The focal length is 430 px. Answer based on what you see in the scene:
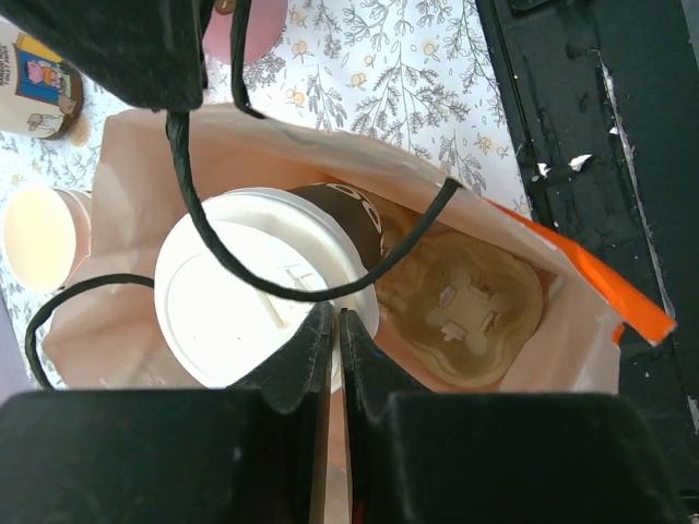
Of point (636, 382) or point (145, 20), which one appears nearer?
point (145, 20)

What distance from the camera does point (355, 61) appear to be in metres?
0.39

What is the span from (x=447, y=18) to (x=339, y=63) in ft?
0.33

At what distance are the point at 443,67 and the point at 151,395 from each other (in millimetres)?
394

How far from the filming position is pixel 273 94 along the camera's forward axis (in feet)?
1.40

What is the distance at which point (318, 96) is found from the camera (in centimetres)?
40.9

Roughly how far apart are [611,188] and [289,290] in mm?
308

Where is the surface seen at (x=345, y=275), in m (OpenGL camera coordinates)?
(0.002, -0.003, -0.148)

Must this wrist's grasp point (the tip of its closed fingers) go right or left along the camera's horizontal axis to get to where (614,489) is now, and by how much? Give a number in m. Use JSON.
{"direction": "right", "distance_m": 0.020}

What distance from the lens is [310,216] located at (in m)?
0.15

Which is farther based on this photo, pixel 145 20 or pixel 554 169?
pixel 554 169

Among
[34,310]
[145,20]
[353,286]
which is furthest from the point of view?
[34,310]

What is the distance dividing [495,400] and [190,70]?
0.217ft

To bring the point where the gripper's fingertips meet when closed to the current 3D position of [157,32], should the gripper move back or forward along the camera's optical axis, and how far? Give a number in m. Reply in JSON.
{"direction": "back", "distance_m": 0.087}

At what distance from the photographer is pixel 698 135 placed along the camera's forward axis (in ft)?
1.02

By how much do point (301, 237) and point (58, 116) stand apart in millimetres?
497

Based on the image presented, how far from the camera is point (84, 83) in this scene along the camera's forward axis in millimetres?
510

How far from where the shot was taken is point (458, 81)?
0.36 m

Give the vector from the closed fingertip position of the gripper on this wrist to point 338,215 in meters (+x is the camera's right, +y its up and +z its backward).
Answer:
(0.000, 0.039, -0.032)

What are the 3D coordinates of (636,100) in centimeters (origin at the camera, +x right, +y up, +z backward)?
(22.4, 12.5, -32.1)

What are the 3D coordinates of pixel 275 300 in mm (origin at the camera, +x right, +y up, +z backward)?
(-24, -13, -156)

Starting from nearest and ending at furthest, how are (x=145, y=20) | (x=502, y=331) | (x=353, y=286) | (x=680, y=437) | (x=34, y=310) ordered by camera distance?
(x=145, y=20)
(x=353, y=286)
(x=502, y=331)
(x=680, y=437)
(x=34, y=310)

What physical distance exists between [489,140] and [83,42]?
34.9 centimetres

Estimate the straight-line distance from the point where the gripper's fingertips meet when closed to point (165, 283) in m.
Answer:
0.07

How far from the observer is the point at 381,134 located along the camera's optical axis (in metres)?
0.39

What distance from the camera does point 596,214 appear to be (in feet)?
1.12
